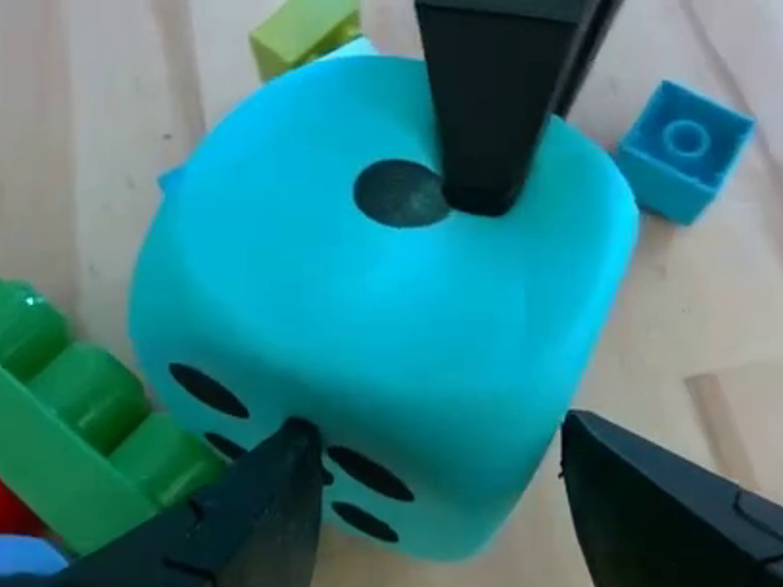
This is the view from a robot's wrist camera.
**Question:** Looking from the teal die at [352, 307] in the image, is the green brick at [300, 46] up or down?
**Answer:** up

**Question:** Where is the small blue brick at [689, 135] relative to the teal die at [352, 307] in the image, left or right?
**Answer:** right

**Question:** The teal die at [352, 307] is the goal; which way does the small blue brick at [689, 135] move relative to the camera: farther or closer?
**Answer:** closer

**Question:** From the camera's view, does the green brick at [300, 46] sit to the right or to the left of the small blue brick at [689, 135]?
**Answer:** left

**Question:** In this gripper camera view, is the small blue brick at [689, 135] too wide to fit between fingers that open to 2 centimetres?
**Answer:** Yes

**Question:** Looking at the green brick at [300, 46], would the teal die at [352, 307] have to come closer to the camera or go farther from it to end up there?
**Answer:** farther

